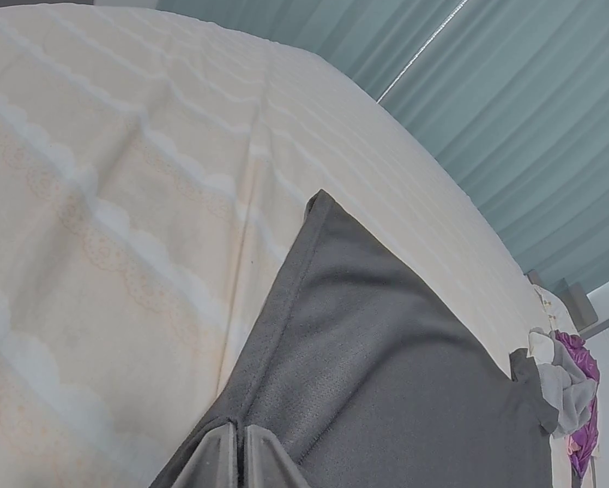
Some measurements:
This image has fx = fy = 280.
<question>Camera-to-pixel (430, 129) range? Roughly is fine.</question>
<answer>about 1437 mm</answer>
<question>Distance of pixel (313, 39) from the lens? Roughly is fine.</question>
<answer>about 1436 mm</answer>
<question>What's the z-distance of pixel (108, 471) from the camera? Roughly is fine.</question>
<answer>about 64 mm</answer>
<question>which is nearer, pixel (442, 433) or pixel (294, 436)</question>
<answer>pixel (294, 436)</answer>
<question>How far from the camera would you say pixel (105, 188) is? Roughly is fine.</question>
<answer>about 132 mm</answer>
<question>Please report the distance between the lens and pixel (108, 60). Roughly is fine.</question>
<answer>about 218 mm</answer>
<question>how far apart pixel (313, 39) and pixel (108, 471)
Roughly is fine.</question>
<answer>about 1841 mm</answer>
